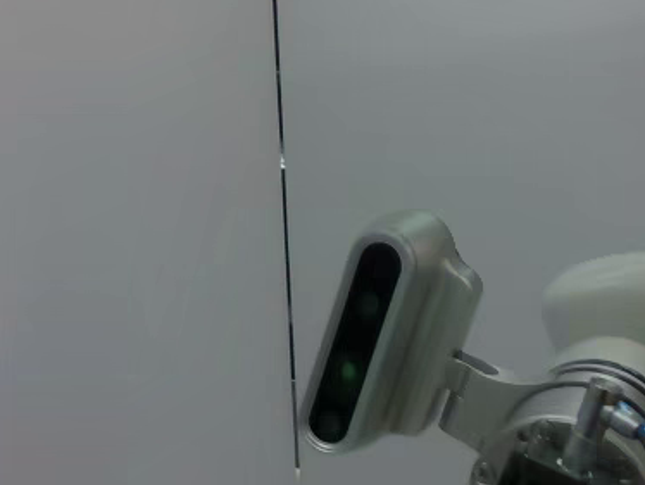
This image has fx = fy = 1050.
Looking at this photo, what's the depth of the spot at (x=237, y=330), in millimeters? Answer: I'd estimate 879 millimeters.
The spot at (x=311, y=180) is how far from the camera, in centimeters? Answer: Roughly 98.5 centimeters.
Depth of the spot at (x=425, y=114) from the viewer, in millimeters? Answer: Roughly 946 millimeters from the viewpoint.
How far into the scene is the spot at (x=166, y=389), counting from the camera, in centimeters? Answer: 76.6 centimeters or so.
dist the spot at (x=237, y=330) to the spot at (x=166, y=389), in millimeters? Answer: Approximately 125 millimeters.
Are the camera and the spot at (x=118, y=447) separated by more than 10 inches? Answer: yes
